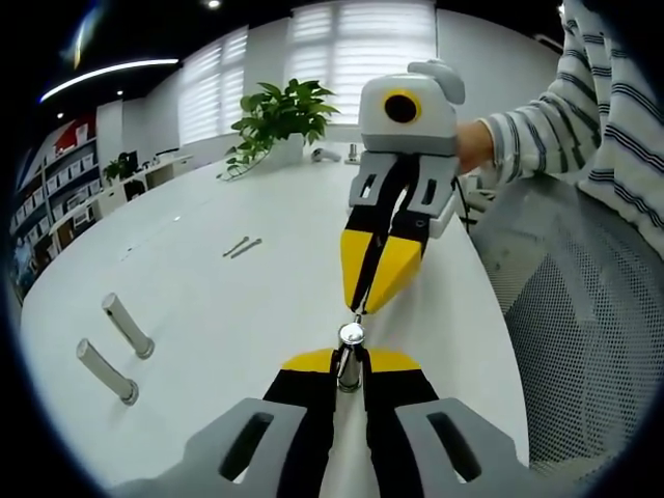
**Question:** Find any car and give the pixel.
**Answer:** I can't find the car in this picture.

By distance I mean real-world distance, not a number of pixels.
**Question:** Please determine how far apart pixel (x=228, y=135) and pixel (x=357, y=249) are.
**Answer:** Around 339.4 cm.

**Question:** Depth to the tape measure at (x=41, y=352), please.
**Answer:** I don't see a tape measure.

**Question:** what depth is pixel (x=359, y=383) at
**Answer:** It's 13.4 cm away.

